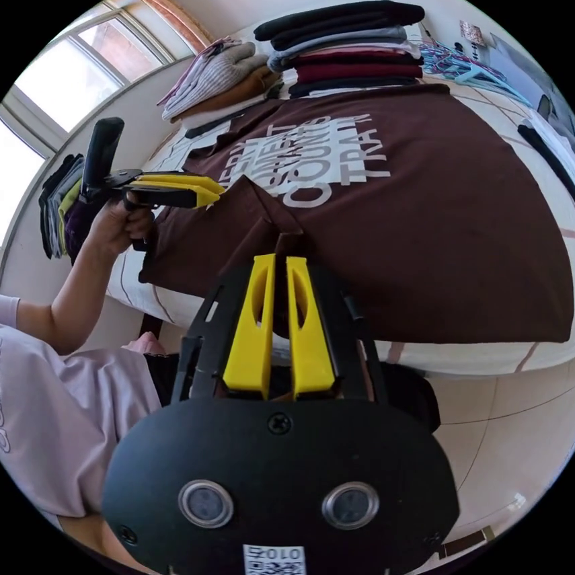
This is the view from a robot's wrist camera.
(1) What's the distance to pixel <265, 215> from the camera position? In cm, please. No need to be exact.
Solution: About 21 cm from the camera.
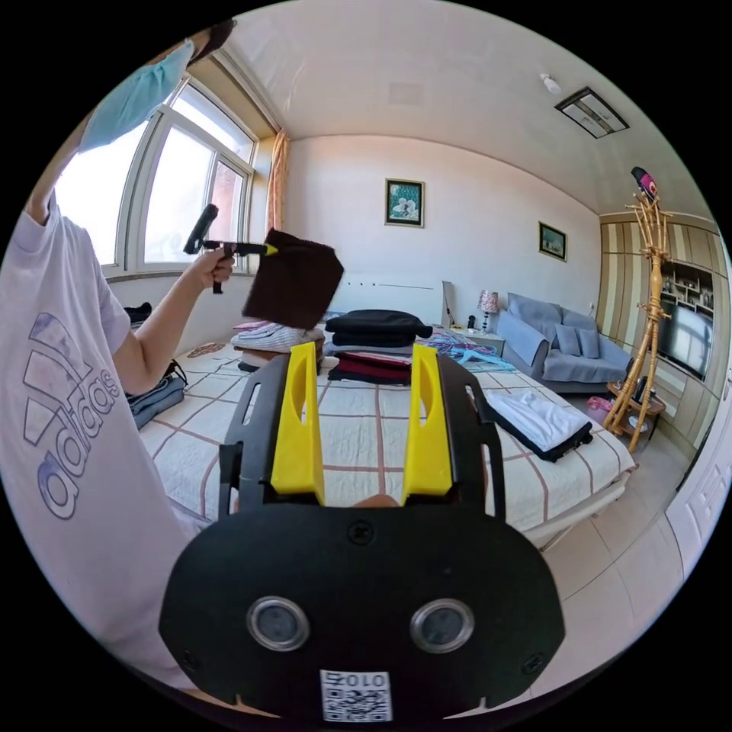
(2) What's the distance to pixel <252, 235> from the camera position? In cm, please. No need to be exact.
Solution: About 207 cm from the camera.
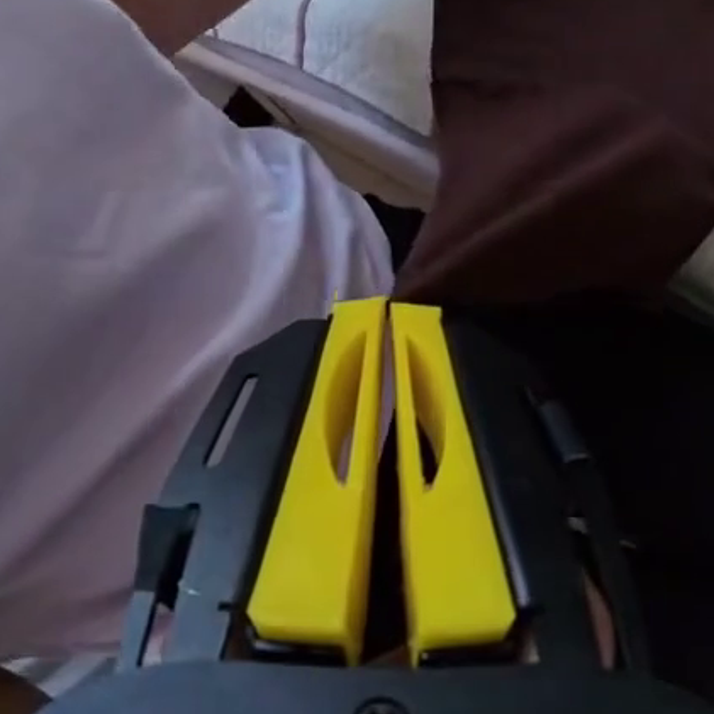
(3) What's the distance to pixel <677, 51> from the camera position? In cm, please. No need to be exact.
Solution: About 22 cm from the camera.
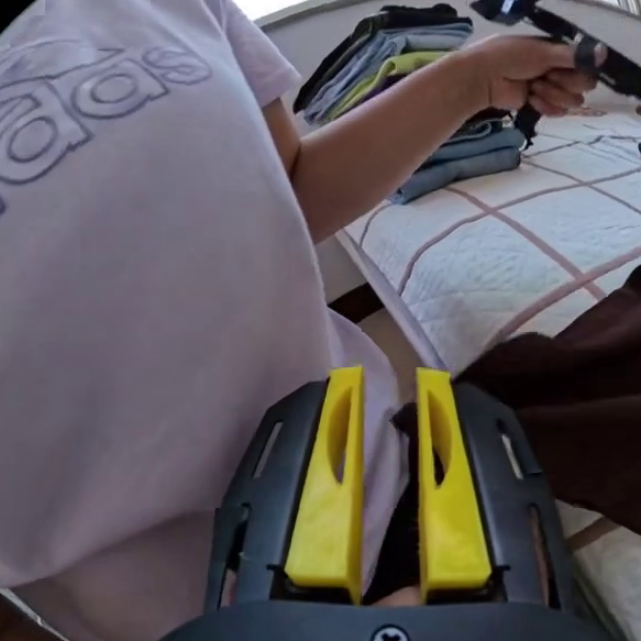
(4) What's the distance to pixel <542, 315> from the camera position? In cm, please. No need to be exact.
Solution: About 25 cm from the camera.
